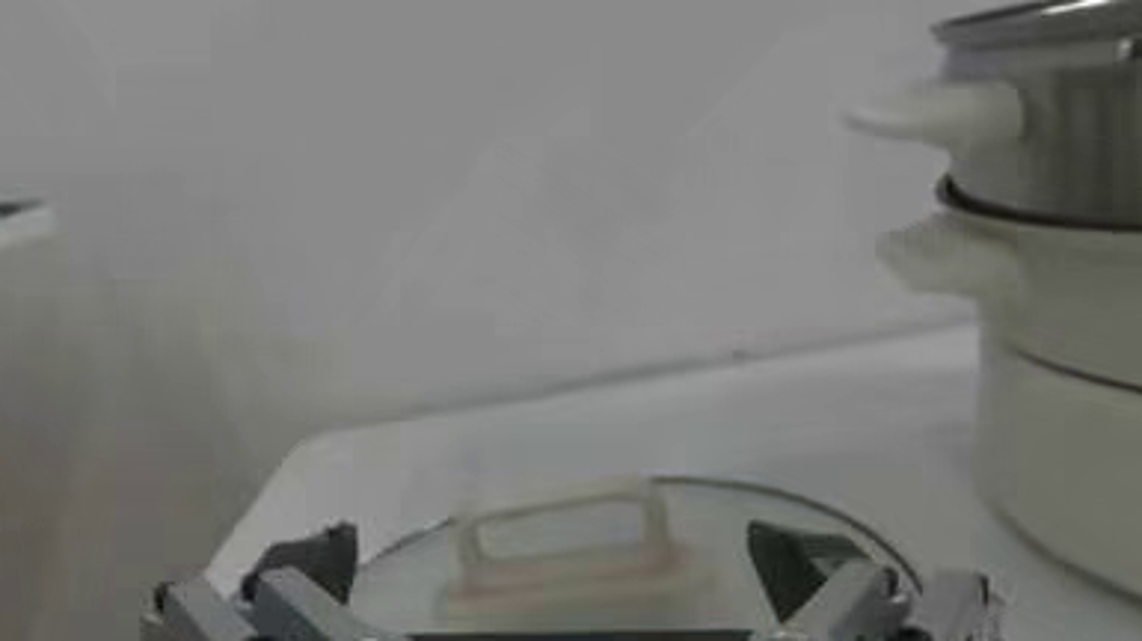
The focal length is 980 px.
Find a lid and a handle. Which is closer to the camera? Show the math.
Lid: pixel (624, 559), depth ≈ 40.8 cm
Handle: pixel (959, 120), depth ≈ 36.1 cm
Comparison: 36.1 < 40.8
Closer to the camera: handle
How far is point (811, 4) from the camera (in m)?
0.664
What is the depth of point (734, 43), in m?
0.676
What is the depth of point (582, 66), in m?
0.691
